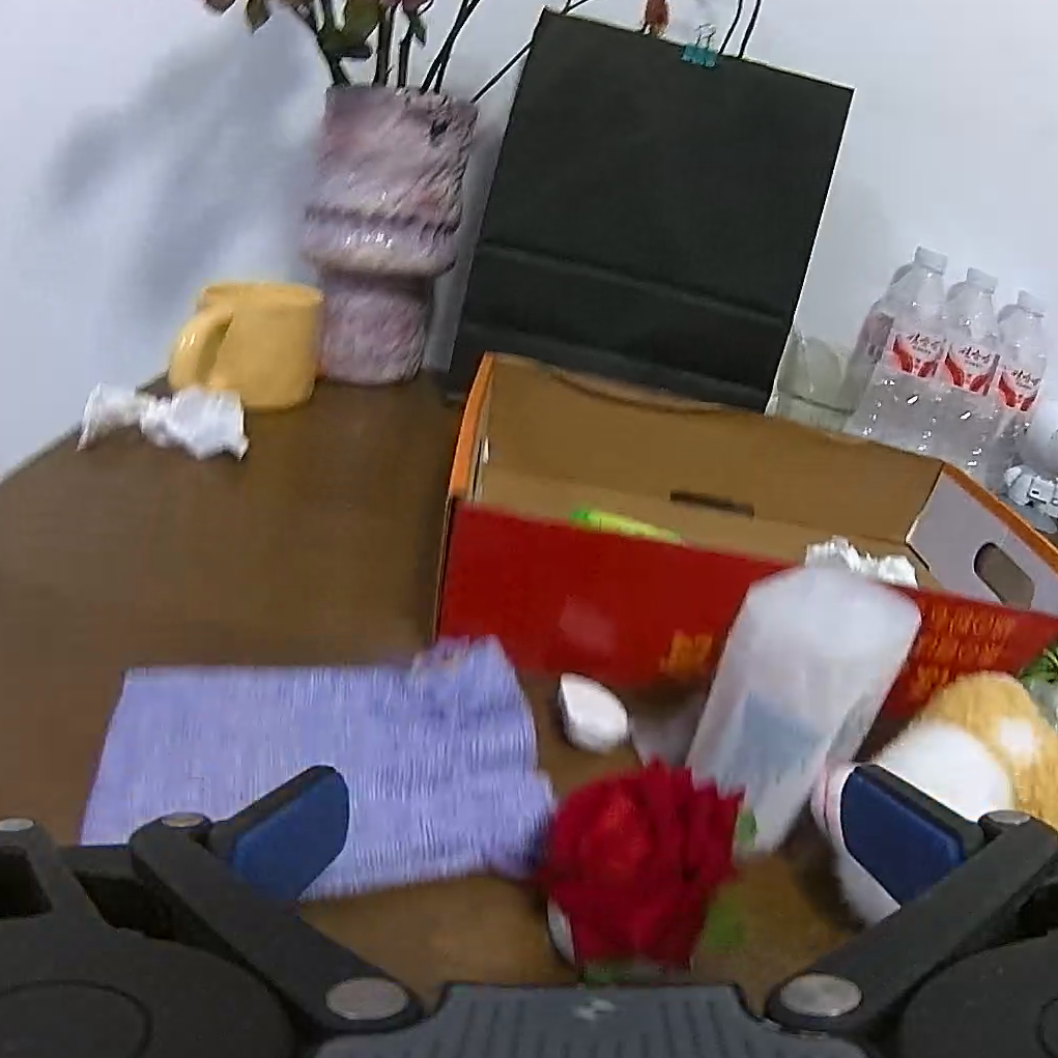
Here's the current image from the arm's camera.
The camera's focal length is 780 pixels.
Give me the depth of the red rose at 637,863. approximately 180 millimetres
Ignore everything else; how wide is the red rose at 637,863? approximately 47 millimetres
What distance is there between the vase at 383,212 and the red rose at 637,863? approximately 514 millimetres
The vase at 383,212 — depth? approximately 520 millimetres
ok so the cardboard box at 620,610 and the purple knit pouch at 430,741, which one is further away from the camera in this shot the cardboard box
